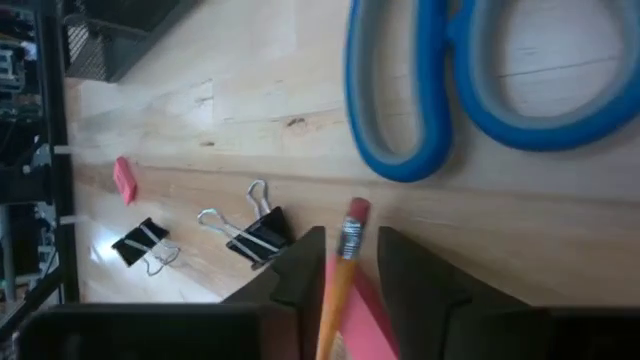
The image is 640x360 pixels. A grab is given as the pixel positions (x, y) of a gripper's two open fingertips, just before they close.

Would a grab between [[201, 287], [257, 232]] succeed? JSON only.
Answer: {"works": false, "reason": "finger_hits_object"}

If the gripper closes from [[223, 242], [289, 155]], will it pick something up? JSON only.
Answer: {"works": false, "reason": "slips"}

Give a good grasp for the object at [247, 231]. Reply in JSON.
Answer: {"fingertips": [[239, 274], [298, 189]]}

